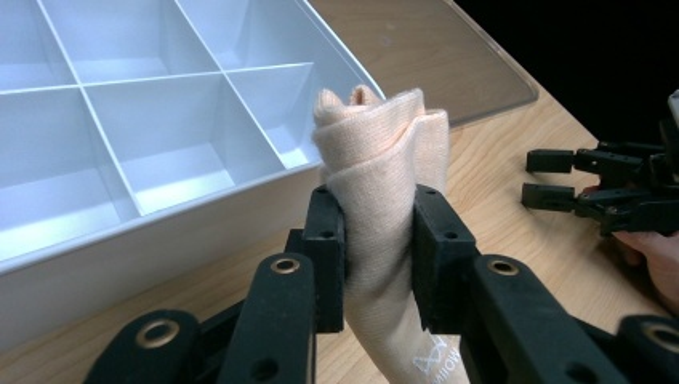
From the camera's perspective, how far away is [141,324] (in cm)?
5.6

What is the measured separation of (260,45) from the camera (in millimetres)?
246

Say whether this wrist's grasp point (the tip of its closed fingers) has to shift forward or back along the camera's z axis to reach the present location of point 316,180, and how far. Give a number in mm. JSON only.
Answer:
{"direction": "forward", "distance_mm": 41}

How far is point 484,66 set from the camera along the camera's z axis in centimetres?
46.2

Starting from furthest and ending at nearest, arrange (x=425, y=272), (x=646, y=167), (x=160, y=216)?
(x=646, y=167) > (x=160, y=216) > (x=425, y=272)

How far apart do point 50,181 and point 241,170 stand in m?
0.088

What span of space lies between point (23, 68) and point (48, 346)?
153mm

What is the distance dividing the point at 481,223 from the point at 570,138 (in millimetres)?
268

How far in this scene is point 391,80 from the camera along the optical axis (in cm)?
34.3

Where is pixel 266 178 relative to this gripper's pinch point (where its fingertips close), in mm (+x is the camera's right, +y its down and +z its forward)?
(-36, -12, 10)

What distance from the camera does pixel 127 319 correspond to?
15.1cm

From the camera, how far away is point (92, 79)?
0.205 metres

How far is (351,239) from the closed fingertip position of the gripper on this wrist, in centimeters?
2.8

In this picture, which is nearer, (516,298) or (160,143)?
(516,298)

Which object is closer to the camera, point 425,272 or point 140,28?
point 425,272

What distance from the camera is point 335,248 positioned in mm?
74

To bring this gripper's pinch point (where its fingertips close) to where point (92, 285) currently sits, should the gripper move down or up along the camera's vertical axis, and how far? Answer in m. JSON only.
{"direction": "down", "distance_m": 0.024}

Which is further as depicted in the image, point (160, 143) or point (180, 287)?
point (160, 143)

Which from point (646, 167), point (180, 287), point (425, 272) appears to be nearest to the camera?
point (425, 272)

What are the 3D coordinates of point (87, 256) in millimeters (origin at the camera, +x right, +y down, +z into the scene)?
(-71, 18, 96)

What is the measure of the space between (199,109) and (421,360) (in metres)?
0.162

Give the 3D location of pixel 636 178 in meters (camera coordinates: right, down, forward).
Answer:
(0.258, -0.012, 0.299)

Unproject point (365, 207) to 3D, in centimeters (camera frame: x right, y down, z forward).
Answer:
(0.6, 0.3, 8.2)

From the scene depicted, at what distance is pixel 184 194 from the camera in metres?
0.190

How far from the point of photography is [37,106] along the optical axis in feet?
0.435

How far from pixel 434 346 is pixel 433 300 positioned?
0.033m

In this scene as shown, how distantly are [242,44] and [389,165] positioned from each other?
22.6 centimetres
